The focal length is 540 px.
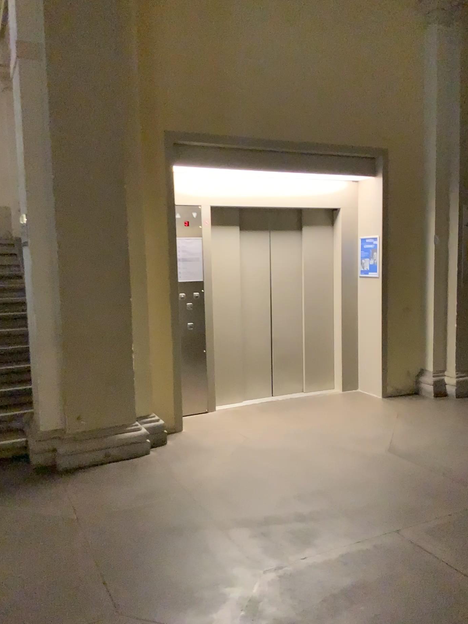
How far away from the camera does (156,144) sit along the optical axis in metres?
4.79

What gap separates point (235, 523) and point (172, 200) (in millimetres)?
2866

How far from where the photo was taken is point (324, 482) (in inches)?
147

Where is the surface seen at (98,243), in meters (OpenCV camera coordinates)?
(-1.05, -0.53, 4.21)

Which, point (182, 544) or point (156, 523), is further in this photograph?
point (156, 523)

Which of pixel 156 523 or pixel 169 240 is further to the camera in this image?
pixel 169 240

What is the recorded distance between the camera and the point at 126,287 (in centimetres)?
435

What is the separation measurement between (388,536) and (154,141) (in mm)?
3608

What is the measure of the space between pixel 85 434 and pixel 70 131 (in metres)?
2.33

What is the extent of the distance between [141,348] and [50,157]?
169 centimetres

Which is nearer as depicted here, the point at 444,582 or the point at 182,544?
the point at 444,582

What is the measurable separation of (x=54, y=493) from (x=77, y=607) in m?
1.35

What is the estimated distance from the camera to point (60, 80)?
13.2ft

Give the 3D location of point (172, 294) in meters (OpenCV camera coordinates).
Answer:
(-0.56, -0.16, 4.87)

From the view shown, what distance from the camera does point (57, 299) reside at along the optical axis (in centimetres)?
420

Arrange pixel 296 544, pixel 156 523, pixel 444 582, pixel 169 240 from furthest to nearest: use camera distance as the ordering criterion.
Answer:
pixel 169 240, pixel 156 523, pixel 296 544, pixel 444 582

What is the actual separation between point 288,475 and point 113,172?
8.69 ft

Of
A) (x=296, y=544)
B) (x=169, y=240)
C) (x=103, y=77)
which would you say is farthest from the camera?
(x=169, y=240)

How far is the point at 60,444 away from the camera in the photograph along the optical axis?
13.7 ft

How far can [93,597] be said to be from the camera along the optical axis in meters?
2.53

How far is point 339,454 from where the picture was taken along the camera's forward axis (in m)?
4.26

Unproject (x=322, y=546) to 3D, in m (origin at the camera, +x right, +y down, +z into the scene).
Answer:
(0.48, 1.26, 2.93)

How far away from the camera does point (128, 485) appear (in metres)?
3.79
